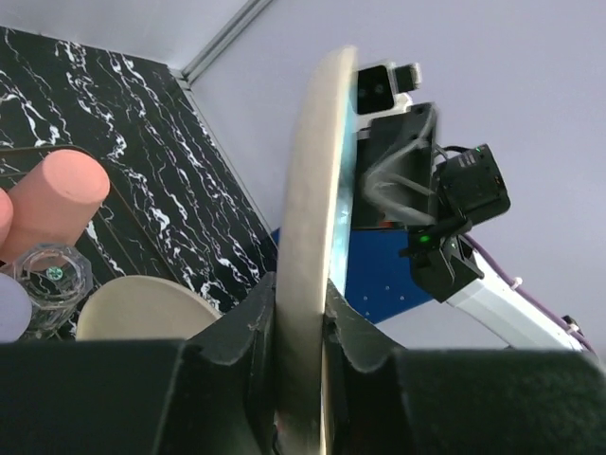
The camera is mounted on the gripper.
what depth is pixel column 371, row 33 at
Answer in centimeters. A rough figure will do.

75 cm.

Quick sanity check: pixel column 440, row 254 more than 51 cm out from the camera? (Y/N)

N.

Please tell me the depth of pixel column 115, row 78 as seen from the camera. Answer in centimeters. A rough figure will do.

69 cm.

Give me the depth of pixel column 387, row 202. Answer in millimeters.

236 mm.

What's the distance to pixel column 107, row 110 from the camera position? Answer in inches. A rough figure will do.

25 in.

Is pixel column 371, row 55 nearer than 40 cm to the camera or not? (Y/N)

N.

